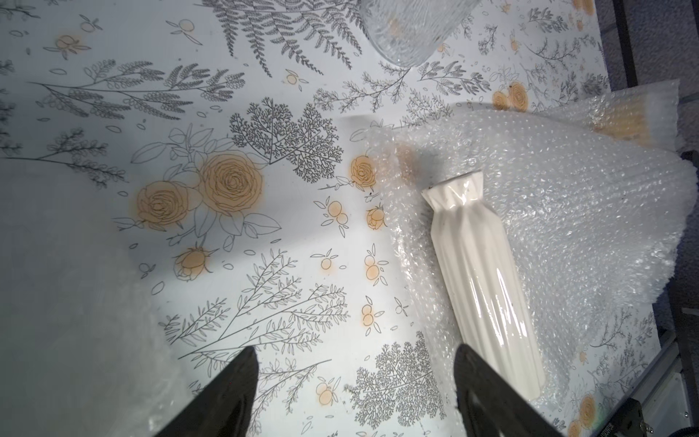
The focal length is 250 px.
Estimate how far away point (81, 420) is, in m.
0.131
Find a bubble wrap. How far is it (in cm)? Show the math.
Pixel: (591, 199)
Edge pixels: (523, 113), (568, 368)
Size in the image = √((568 − 523)² + (368 − 113)²) = 259 px
Actual size ≈ 30.9 cm
Distance = focal length × actual size ÷ size in the image = 250 × 30.9 ÷ 259 = 29.8 cm
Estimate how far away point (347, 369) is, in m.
0.196
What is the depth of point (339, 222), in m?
0.202
